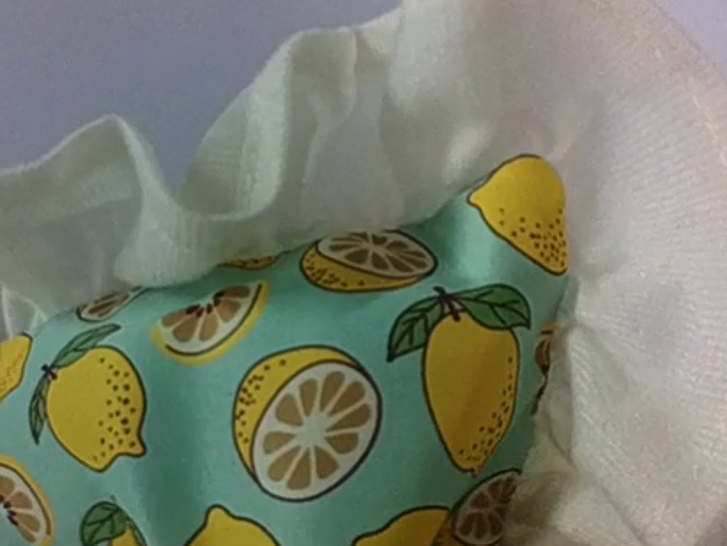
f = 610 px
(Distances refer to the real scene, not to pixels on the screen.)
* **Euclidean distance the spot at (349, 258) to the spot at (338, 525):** 39 millimetres
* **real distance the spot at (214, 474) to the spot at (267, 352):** 18 millimetres
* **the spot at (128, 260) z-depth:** 89 millimetres
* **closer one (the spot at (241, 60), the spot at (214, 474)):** the spot at (214, 474)
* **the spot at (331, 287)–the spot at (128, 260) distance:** 32 millimetres
